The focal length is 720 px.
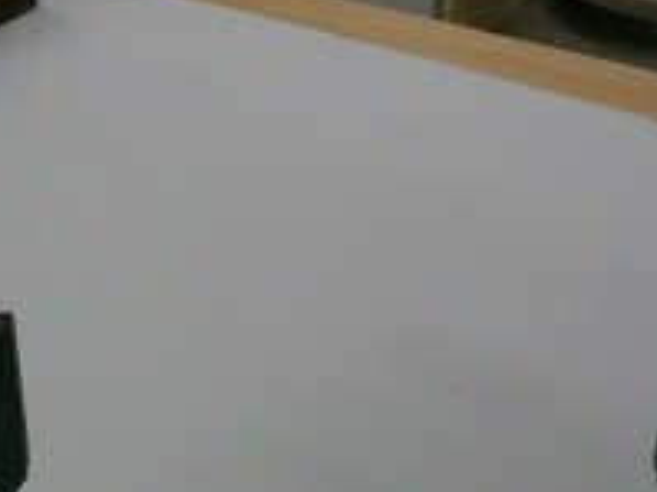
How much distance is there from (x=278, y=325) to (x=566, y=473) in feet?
0.386

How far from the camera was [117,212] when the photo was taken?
34.1 cm

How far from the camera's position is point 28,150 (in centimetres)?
38.3

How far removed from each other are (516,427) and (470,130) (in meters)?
0.190

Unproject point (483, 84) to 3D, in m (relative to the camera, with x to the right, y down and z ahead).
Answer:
(0.089, -0.093, 0.429)

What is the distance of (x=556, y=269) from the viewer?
1.016 feet

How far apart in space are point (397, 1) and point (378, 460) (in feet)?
4.530

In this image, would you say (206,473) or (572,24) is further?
(572,24)

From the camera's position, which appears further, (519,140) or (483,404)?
(519,140)

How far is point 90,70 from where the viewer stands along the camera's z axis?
447mm

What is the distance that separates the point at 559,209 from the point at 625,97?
0.485 feet

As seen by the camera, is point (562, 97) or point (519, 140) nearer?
point (519, 140)

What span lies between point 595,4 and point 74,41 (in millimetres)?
1634

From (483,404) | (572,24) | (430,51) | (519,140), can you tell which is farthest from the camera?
(572,24)

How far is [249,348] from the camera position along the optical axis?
0.907 ft

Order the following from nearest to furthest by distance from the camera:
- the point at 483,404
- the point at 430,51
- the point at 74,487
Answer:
1. the point at 74,487
2. the point at 483,404
3. the point at 430,51

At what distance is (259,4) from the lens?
21.78 inches

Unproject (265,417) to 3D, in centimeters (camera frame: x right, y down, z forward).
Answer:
(-2.2, 6.1, 25.1)

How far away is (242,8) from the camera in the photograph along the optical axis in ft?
1.791

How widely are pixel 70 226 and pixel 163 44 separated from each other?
0.614 feet

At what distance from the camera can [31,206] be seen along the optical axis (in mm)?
345

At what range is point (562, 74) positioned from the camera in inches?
18.57

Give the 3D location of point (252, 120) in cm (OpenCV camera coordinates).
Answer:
(-4.3, -6.9, 40.1)
